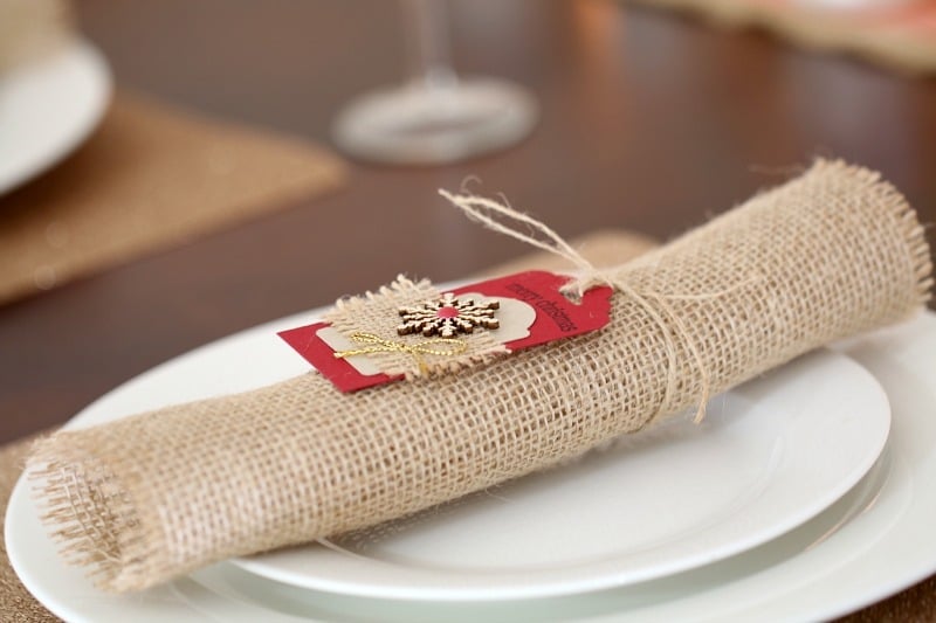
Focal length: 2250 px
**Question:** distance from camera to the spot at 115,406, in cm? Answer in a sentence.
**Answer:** From the lens, the spot at 115,406 is about 66.5 cm away.

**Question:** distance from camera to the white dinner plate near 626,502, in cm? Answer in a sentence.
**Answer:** From the lens, the white dinner plate near 626,502 is about 60.4 cm away.

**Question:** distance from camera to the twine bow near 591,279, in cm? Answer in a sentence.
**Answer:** From the lens, the twine bow near 591,279 is about 62.2 cm away.

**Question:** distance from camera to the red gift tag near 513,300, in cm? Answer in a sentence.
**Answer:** From the lens, the red gift tag near 513,300 is about 61.2 cm away.

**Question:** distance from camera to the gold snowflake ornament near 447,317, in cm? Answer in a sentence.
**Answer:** From the lens, the gold snowflake ornament near 447,317 is about 60.0 cm away.

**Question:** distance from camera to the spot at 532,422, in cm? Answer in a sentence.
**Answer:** From the lens, the spot at 532,422 is about 59.4 cm away.

